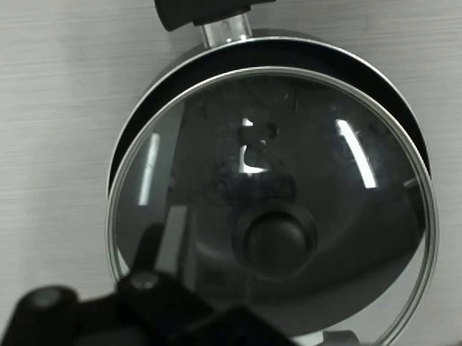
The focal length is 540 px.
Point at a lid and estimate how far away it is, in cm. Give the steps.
Location: (273, 150)
Edges: (130, 146), (434, 247)
Size in the image = √((434 - 130)² + (247 - 146)²) = 320 px
Physical size ≈ 24.3 cm
Distance from the camera = focal length · physical size / size in the image = 540 · 24.3 / 320 = 41.0 cm
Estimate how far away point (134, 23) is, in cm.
46.2
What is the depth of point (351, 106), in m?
0.386
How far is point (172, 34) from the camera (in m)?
0.466
